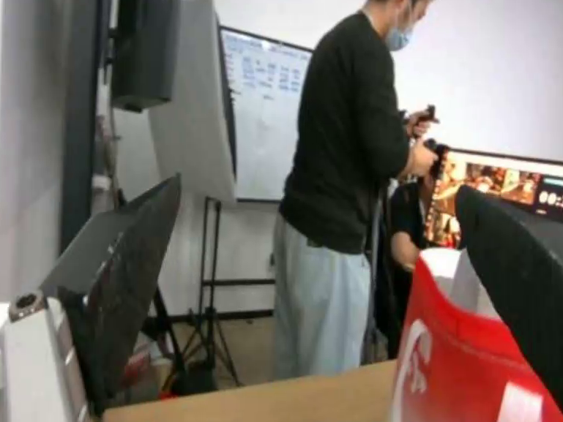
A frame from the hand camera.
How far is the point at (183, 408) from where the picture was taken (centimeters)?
63.8 cm

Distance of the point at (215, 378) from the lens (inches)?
89.1 in

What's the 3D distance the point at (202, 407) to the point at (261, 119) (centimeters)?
227.8 cm

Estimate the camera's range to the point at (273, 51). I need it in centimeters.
273.1 cm

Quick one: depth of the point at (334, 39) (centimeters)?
120.5 cm

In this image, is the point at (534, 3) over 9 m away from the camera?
no

